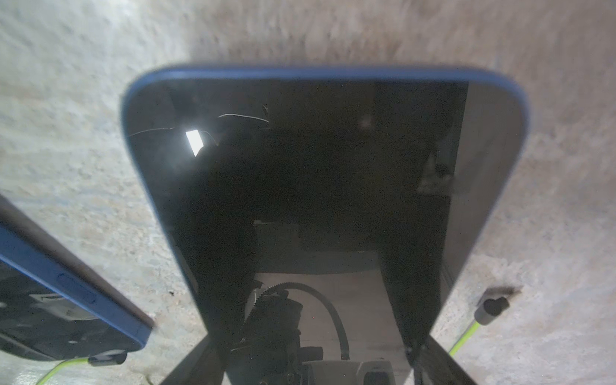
> Report the depth value at pixel 47,149. Report lengths in cm. Round it.
7 centimetres
> Which one's nearer, pixel 258,290 or pixel 242,357?
pixel 258,290
> Pixel 443,55 — depth? Report lengths in cm. Round it.
5 centimetres
